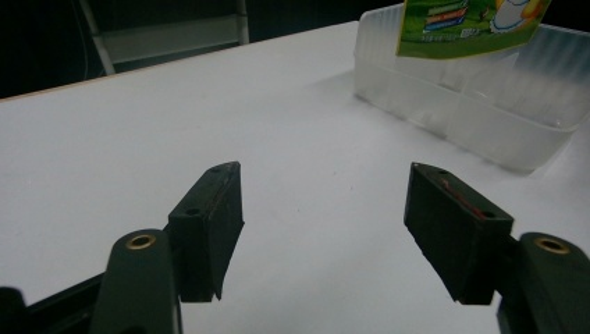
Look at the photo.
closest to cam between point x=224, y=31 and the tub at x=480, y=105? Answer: tub at x=480, y=105
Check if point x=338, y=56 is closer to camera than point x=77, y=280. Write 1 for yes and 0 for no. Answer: 0
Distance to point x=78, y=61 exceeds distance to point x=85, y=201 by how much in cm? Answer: 123.2
